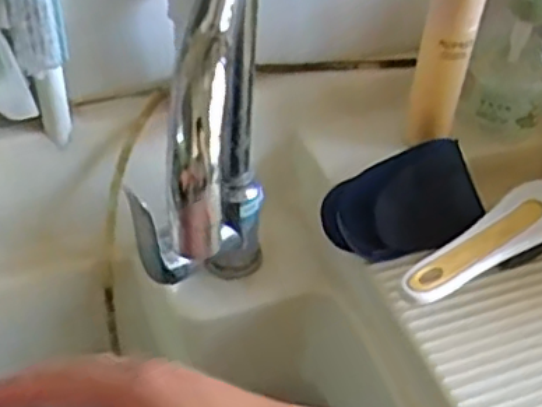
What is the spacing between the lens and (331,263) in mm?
648

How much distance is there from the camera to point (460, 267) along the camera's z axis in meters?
0.57

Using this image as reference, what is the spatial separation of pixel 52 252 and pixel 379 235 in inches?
10.69

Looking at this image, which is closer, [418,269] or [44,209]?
[418,269]

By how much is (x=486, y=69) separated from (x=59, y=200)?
37.7 cm

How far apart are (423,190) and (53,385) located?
373mm

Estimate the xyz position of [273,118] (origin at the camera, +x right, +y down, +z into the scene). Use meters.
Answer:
(0.002, -0.076, 0.704)

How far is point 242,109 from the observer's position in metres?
0.54

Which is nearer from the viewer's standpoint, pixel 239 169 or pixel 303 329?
pixel 239 169

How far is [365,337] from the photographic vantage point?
2.020 ft

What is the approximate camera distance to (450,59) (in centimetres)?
61.5

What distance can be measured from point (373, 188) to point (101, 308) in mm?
254

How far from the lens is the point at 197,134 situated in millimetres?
316

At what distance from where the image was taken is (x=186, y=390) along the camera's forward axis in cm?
30.6

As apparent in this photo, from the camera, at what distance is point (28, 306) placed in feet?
2.19

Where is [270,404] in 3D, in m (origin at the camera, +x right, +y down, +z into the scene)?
(0.000, 0.082, 0.317)

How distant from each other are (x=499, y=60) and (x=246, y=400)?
45.4 cm

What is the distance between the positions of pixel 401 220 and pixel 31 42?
0.30m

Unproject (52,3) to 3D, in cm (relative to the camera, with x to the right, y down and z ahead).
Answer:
(-14.2, -13.0, 52.5)

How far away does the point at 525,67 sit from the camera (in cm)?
65.7

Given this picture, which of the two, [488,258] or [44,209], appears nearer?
[488,258]
